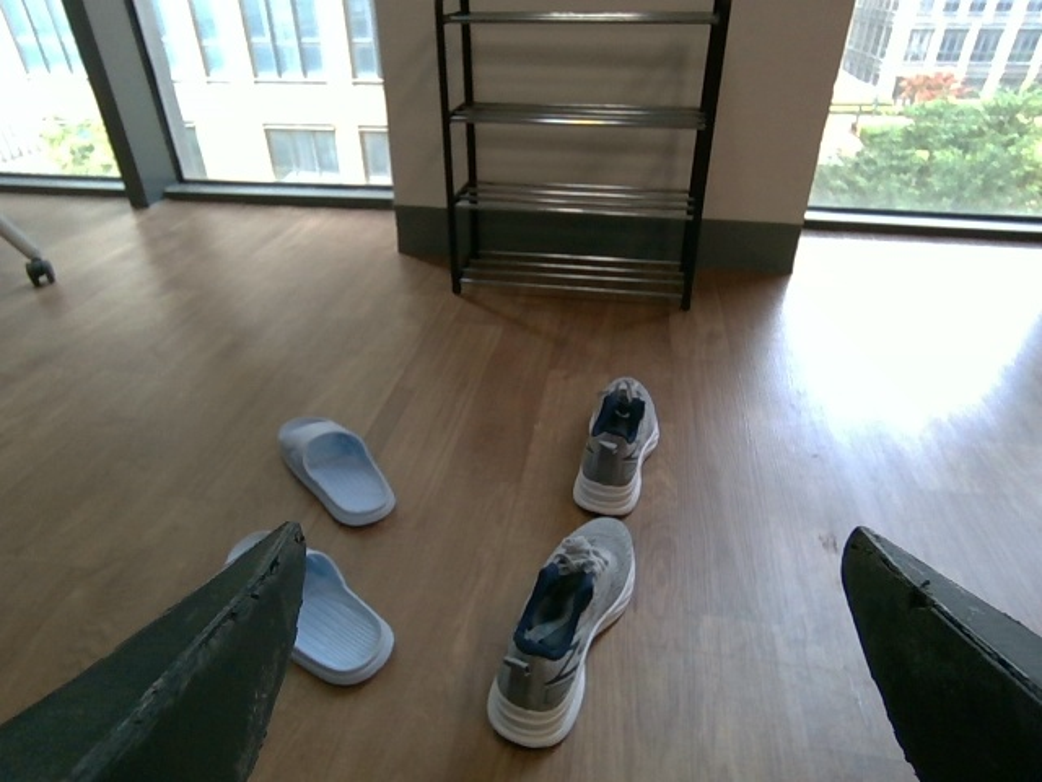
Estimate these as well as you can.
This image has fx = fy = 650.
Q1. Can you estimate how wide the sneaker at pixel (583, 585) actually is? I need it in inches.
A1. 2.7 inches, roughly.

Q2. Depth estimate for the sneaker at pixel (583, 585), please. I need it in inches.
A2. Somewhere near 23.3 inches.

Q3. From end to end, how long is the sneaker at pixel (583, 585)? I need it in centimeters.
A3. around 25.3 centimeters

